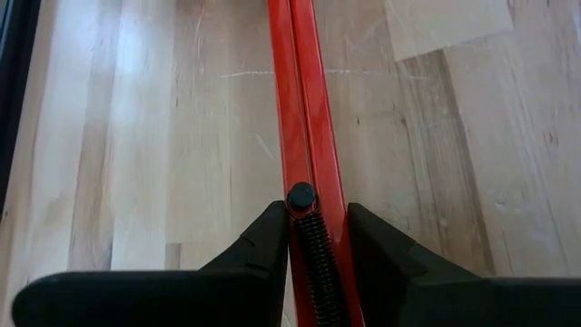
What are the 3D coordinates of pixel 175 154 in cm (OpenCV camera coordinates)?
(-7.0, -0.7, 17.5)

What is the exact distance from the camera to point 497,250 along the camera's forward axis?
9.9 cm

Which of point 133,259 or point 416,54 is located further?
point 133,259

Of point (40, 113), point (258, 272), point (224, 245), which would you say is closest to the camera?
point (258, 272)

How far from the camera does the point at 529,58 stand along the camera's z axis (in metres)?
0.11

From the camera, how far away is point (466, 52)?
0.383 feet

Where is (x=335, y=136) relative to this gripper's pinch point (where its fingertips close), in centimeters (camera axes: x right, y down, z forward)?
(0.9, -3.3, 2.5)

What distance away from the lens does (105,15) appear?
0.780 feet

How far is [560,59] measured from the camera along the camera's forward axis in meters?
0.10

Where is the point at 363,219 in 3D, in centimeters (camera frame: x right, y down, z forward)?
(2.2, 1.6, 9.0)

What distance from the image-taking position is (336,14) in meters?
0.15

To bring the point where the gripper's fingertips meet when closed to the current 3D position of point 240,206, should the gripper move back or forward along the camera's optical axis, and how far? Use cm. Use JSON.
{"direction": "forward", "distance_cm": 3.8}

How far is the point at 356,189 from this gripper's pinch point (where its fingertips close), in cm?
2.5

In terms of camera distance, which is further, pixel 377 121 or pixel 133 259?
pixel 133 259

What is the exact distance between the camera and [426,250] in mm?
70

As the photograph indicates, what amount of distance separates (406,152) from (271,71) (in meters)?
0.08

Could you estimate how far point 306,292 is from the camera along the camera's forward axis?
0.09 m

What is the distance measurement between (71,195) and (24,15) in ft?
0.68

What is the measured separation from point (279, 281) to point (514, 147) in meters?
0.09

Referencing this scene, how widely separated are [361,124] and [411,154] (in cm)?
2.5

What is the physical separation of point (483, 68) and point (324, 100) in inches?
2.48

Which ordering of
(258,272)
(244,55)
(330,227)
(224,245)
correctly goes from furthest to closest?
1. (244,55)
2. (224,245)
3. (330,227)
4. (258,272)

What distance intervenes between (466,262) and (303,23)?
11.1 centimetres

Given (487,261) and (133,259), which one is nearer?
(487,261)

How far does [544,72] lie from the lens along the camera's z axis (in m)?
0.10

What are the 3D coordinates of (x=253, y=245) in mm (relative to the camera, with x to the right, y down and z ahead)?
(-10, 19, 72)

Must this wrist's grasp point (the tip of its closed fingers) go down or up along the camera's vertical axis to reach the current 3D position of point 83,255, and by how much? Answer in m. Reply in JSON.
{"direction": "down", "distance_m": 0.040}
